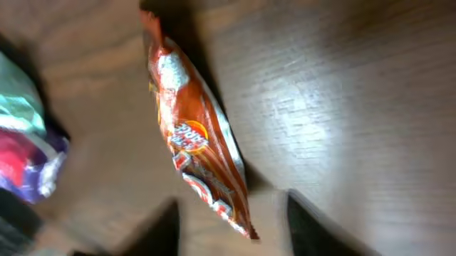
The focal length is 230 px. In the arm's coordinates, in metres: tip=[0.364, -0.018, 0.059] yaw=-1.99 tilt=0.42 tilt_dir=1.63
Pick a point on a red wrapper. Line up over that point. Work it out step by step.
Red wrapper: pixel (194, 124)
Going straight down, the gripper lands at: (268, 118)
Error right in the picture ≈ -0.043 m
Error up in the picture ≈ 0.000 m
Picture right, in the arm's axes = (cos(yaw), sin(yaw)) = (cos(-1.99), sin(-1.99)) = (-0.407, -0.913)
Picture up, in the arm's axes = (-sin(yaw), cos(yaw)) = (0.913, -0.407)
Move = error right · picture right + error up · picture up = -0.043 · (-0.407, -0.913) + 0.000 · (0.913, -0.407) = (0.018, 0.039) m
New position = tip + move = (0.364, -0.018) + (0.018, 0.039) = (0.382, 0.021) m
Distance to move = √(0.018² + 0.039²) = 0.043 m
Already lined up (within 0.02 m)? 0.043 ≥ 0.02, so no
